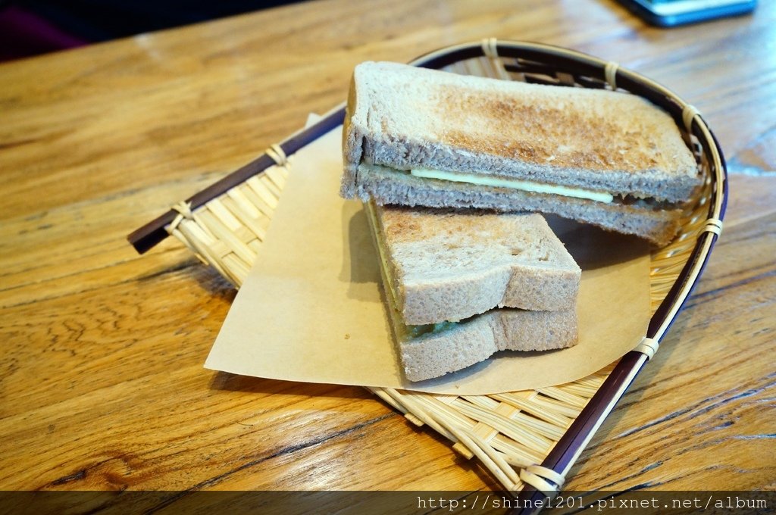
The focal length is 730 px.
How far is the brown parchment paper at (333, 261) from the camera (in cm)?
26.7
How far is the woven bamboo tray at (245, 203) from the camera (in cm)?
26.5
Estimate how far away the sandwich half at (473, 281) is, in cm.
24.6
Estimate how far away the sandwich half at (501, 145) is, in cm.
27.2
